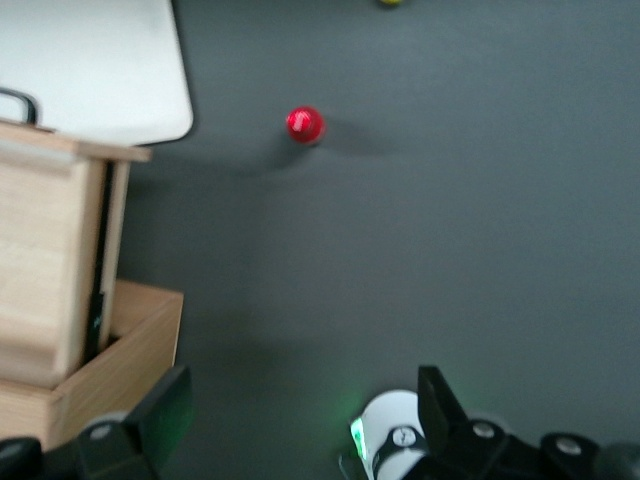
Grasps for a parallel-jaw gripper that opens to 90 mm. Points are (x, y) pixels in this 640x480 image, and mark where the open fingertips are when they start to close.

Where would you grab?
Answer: [[303, 100], [304, 145]]

